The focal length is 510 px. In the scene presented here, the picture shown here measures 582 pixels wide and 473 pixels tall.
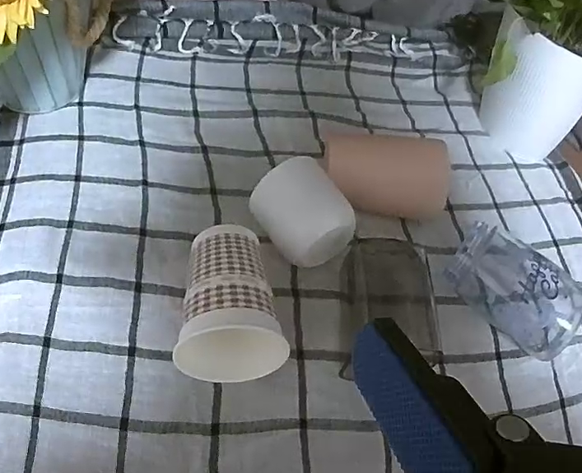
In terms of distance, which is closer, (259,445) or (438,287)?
(259,445)

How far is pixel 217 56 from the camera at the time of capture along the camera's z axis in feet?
1.840

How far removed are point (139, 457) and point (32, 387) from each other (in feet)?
0.288

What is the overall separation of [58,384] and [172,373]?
3.09 inches

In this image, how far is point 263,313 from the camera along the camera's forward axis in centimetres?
30.5

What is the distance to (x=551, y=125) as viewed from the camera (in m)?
0.513

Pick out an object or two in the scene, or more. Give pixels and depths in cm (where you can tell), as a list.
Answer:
- blue pot (44, 66): 40.7 cm
- white cup (300, 210): 37.2 cm
- dark clear tumbler (390, 303)
- white pot (545, 81): 46.6 cm
- pink cup (388, 175): 41.6 cm
- checked cloth (67, 442): 28.6 cm

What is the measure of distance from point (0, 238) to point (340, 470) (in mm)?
314

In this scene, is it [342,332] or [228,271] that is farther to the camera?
[342,332]

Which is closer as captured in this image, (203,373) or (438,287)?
(203,373)

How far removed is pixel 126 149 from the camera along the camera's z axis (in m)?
0.446

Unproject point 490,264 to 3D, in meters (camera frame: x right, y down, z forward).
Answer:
(0.158, 0.025, 0.375)

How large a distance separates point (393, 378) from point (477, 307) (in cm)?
32.5

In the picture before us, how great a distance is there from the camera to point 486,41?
600 millimetres

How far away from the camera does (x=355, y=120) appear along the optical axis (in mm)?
527

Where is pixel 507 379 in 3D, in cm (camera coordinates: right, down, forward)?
(18.5, 11.8, 38.2)

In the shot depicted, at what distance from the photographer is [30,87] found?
42.2 cm

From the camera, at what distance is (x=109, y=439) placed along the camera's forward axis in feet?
0.967
